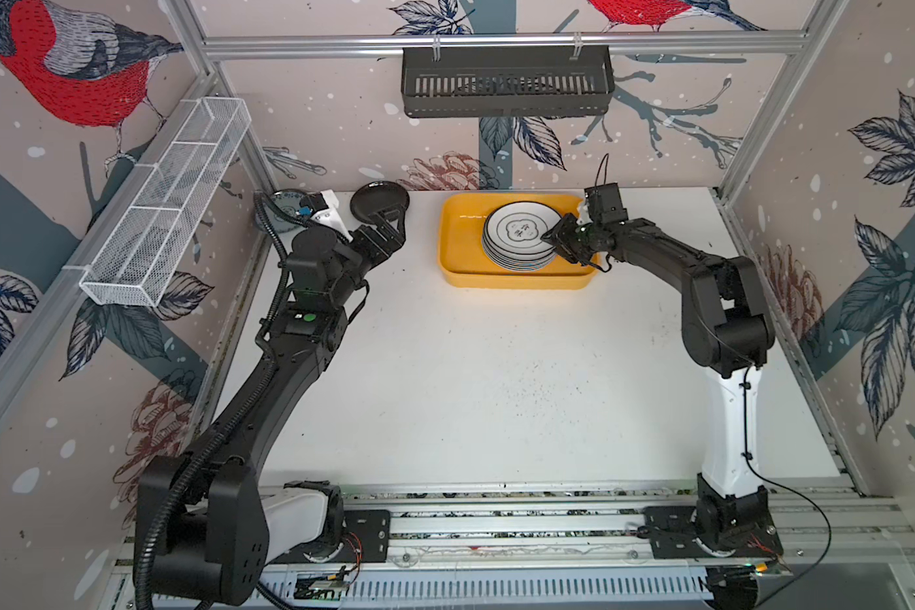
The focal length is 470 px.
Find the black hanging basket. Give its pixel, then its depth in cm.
(474, 82), 107.6 cm
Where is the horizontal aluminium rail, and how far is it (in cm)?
(404, 40), 95.6 cm
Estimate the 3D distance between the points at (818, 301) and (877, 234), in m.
0.200
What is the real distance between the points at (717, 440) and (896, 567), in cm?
39.9
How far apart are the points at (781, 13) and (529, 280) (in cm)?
71.9
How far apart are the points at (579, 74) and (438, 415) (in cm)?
71.5
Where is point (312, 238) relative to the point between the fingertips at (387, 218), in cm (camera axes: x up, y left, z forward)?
-3.2, 6.4, -18.8
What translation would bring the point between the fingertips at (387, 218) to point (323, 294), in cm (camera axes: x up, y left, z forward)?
-10.4, 4.7, -19.3
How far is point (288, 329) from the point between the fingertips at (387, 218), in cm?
27.0
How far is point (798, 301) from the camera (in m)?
0.995
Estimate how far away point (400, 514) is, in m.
0.777
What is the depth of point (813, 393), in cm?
94.3
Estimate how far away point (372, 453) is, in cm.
82.9
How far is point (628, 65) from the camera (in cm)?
100.7
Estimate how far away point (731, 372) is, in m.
0.598
